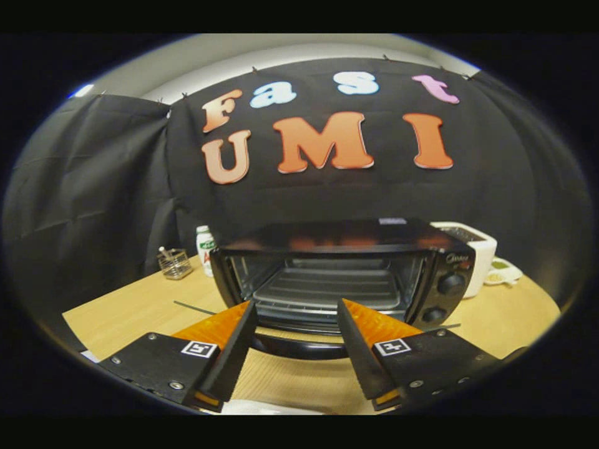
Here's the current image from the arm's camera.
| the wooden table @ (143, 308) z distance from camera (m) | 0.358 |
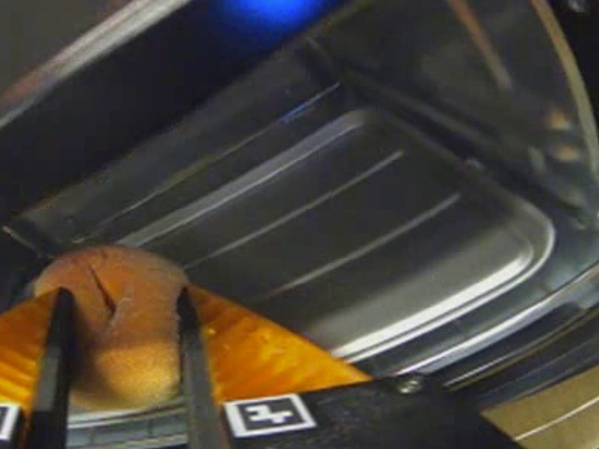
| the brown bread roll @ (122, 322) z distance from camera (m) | 0.131 |
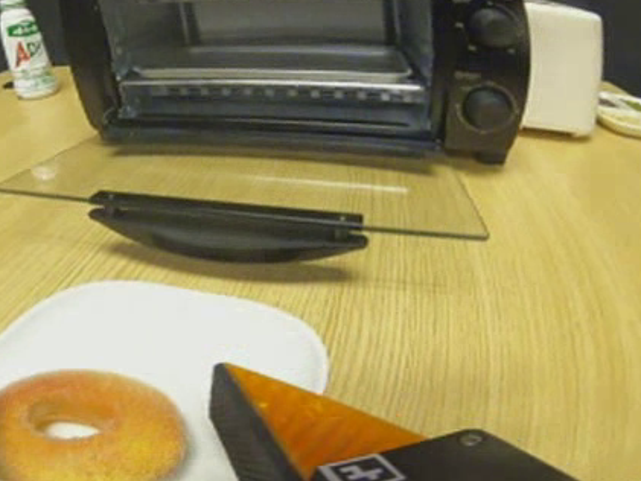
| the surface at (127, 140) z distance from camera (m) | 0.414 |
